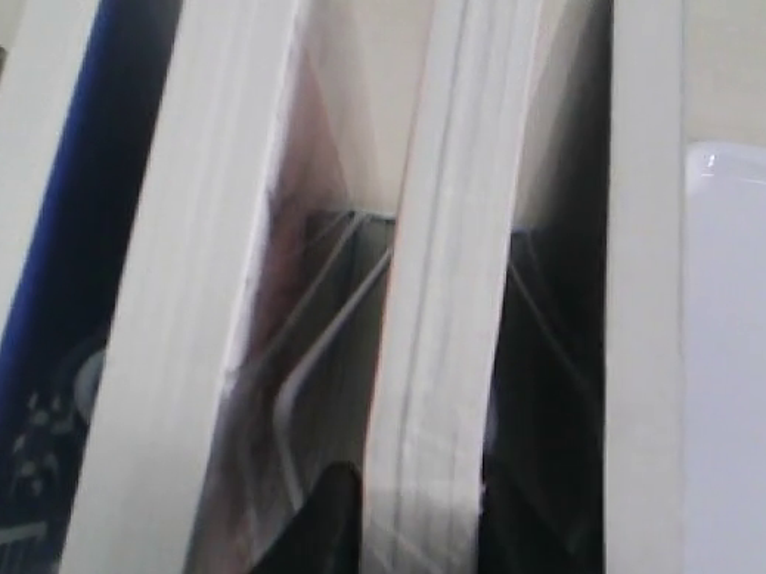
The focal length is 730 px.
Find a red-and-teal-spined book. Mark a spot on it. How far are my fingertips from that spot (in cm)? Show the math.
Where the fingertips would meet: pixel (413, 517), depth ≈ 12.0 cm
Red-and-teal-spined book: pixel (434, 295), depth ≈ 9.8 cm
Forward = object depth − fingertip depth = 9.8 − 12.0 = -2.2 cm
Right of the fingertips ≈ 0.3 cm
Down from the fingertips ≈ -3.6 cm
Straight-line distance = √(forward² + right² + down²) = √((-2.2)² + 0.3² + (-3.6)²) = 4.2 cm
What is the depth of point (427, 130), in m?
0.104
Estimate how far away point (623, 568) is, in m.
0.091
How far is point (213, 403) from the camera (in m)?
0.096
